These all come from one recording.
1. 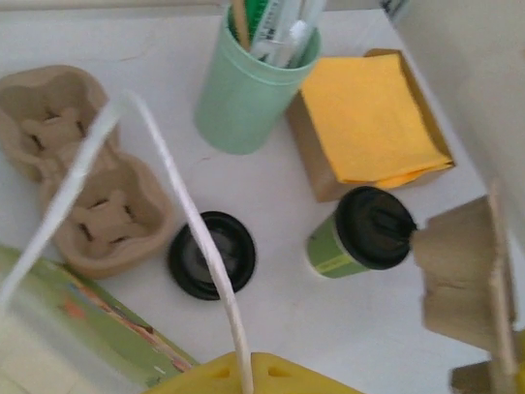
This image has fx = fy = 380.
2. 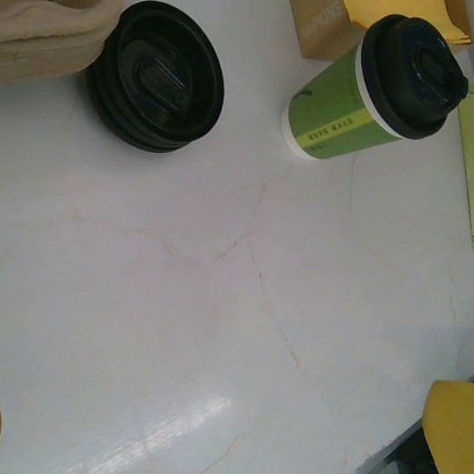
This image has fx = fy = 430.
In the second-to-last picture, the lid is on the right.
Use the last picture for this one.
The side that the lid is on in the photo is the left.
